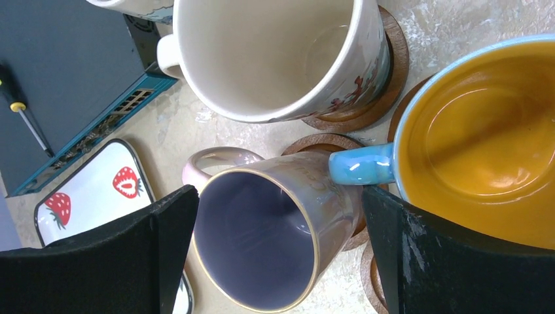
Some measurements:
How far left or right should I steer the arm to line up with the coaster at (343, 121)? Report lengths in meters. That's 0.054 m to the right.
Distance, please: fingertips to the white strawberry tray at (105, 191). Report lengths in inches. Close to 15.6 in.
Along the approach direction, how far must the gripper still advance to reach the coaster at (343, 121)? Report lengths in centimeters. 9.8 cm along the approach axis.
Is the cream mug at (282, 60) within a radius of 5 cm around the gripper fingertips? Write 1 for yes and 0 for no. 0
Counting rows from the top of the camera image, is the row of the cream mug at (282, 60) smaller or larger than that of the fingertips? The row number is smaller for the cream mug at (282, 60).
